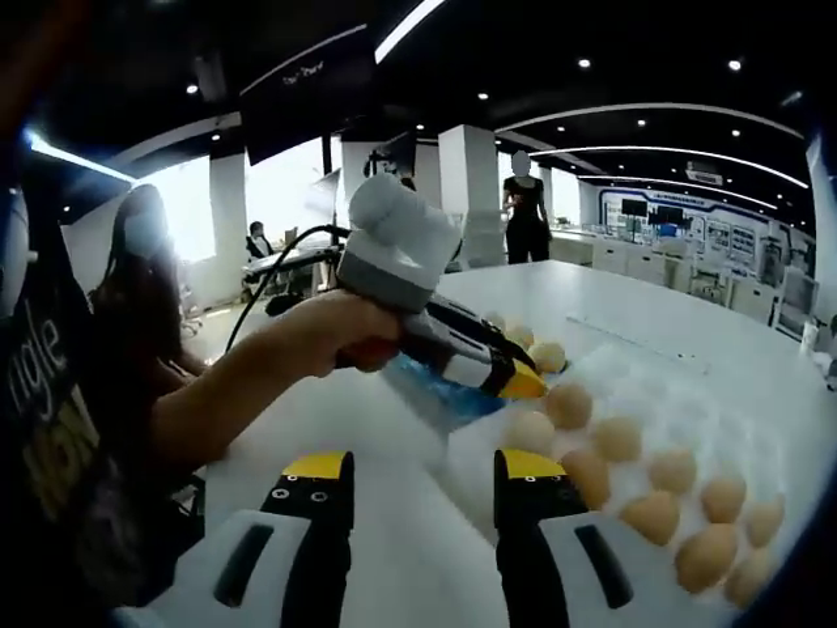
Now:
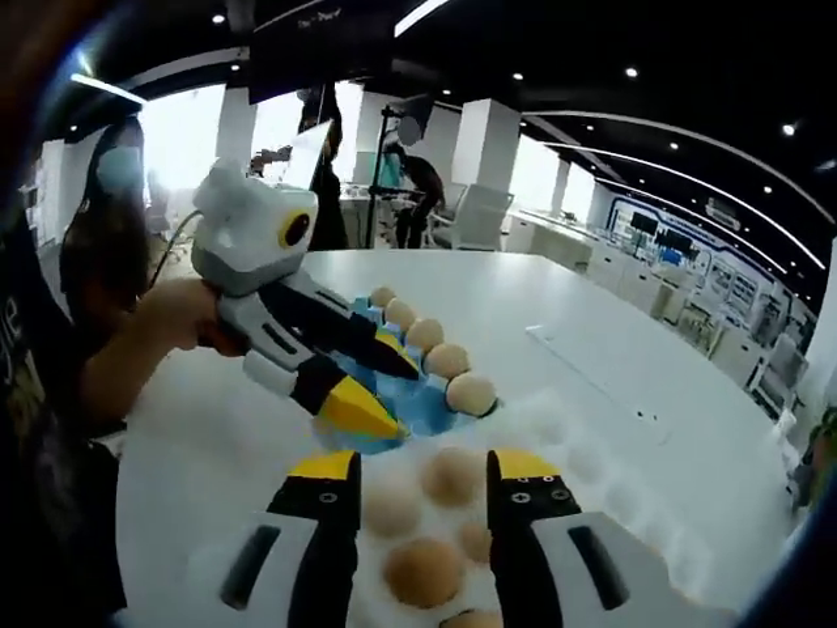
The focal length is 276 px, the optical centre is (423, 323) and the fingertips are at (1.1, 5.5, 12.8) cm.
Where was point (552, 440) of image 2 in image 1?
[620, 375]
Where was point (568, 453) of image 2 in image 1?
[637, 380]
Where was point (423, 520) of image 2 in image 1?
[559, 445]
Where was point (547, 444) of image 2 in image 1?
[617, 377]
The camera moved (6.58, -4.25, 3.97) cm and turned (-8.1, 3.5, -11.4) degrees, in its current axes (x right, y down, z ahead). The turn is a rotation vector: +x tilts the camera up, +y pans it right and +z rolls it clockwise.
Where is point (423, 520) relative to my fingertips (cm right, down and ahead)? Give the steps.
In image 1: (559, 445)
Lens distortion: too large to triangulate
Estimated depth ≈ 13.3 cm
Right of the camera ≈ 0.0 cm
Down from the camera ≈ 11.6 cm
From the fingertips = (right, down, depth) - fingertips = (0.0, 11.6, 13.3) - (1.1, 5.5, 12.8) = (-1.1, 6.1, 0.5) cm
Between the fingers? no
